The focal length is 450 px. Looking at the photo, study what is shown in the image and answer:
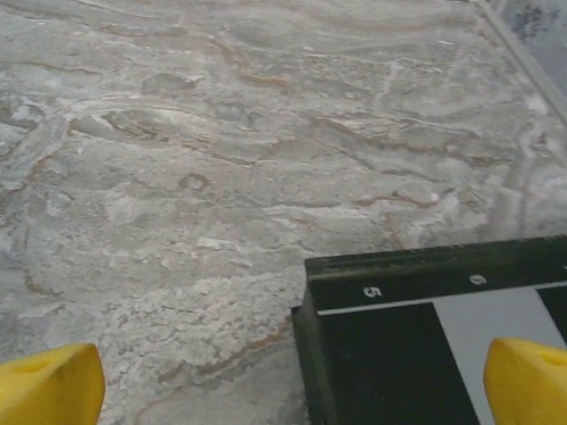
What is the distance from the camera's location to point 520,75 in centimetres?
31.1

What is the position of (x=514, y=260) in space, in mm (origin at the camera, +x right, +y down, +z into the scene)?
(84, 18, 161)

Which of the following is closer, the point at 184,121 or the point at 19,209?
the point at 19,209

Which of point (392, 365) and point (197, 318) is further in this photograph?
point (197, 318)

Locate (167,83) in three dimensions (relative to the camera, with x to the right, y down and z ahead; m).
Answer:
(-0.069, -0.077, 0.263)

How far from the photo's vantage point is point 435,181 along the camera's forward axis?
23.9 cm

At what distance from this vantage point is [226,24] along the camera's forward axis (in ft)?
1.01

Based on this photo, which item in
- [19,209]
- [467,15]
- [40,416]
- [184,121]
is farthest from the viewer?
[467,15]

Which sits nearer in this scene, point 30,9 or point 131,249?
point 131,249

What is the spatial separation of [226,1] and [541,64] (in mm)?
300

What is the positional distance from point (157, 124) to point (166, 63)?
2.21 inches

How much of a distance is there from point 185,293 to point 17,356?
0.06 meters

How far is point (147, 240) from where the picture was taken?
19.9 centimetres

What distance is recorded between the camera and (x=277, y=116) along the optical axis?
0.26 meters

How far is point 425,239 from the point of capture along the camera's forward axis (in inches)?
8.48

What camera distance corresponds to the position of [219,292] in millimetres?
187

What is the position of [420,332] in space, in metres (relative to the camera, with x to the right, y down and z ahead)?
(0.044, 0.038, 0.142)

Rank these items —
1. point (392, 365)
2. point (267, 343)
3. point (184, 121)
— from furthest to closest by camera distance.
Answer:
point (184, 121) > point (267, 343) > point (392, 365)

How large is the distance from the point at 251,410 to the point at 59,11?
0.28 meters

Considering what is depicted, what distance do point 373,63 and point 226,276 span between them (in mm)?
189

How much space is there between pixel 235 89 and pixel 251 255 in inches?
4.58

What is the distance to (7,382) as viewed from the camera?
0.248 ft

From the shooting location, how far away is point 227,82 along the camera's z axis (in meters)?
0.27
